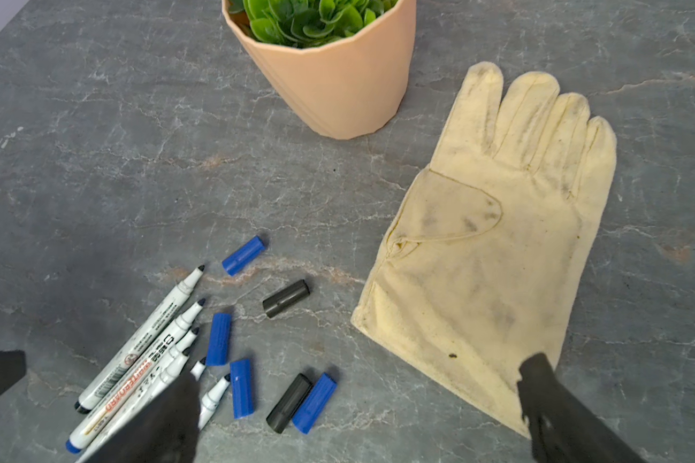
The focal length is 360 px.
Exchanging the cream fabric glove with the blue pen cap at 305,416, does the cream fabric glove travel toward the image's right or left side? left
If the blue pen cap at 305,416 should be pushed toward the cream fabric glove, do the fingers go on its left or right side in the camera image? left
